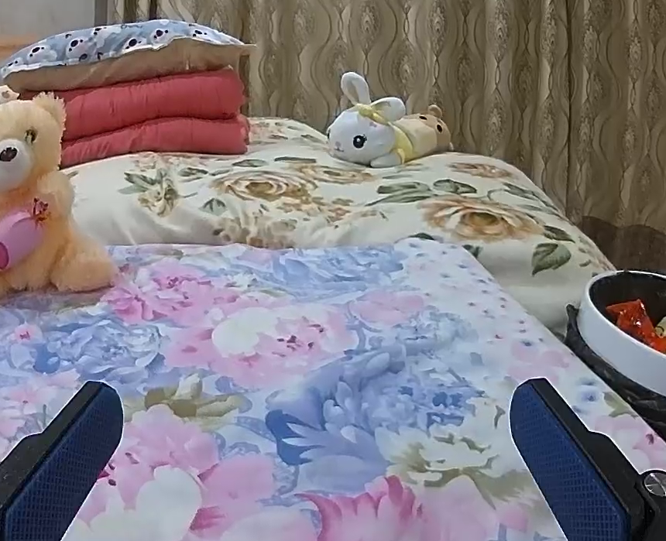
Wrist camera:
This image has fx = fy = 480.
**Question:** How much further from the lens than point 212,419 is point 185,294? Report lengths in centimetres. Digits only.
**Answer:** 17.1

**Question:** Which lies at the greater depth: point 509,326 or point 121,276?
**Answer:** point 121,276

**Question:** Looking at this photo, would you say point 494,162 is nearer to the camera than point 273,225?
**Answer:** No

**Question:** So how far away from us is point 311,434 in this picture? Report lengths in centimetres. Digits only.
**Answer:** 27.4

